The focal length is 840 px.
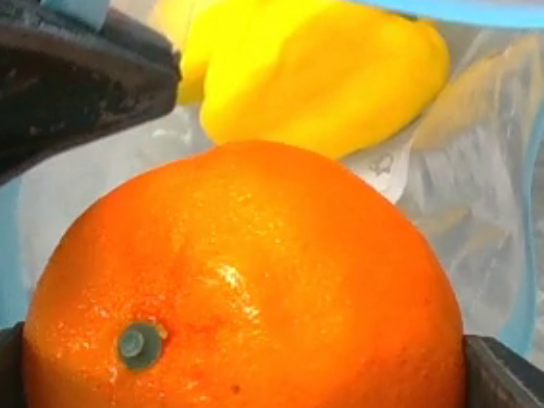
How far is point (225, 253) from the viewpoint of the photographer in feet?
0.392

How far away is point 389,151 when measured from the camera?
324 mm

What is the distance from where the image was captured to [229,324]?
0.379 feet

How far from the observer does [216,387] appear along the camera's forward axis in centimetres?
11.4

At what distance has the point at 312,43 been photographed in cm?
28.0

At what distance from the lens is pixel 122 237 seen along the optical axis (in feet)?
0.413

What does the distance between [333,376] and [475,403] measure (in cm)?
2.8

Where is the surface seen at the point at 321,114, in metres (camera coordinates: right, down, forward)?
(0.018, -0.031, 0.297)

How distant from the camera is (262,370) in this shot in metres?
0.113

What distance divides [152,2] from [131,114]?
7.97 inches

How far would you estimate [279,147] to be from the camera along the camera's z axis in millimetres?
138

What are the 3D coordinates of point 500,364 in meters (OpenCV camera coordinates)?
(0.034, 0.024, 0.121)

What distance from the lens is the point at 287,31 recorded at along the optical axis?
11.06 inches

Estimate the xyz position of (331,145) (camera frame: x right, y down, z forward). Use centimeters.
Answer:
(2.2, -2.1, 30.7)
